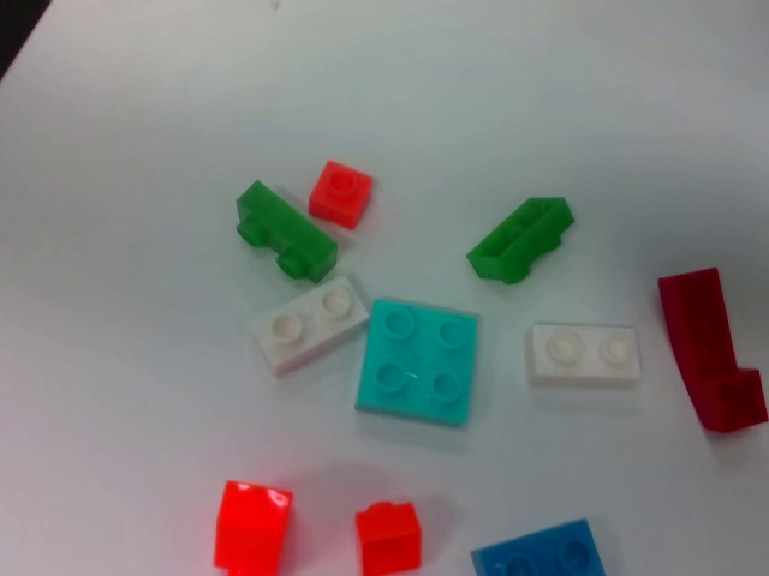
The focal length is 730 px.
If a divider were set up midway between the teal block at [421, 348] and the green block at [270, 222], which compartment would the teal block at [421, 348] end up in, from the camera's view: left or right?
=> Right.
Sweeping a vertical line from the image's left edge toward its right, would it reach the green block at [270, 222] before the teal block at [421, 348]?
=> Yes.
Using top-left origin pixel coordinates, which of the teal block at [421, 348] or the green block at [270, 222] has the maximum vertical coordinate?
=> The teal block.
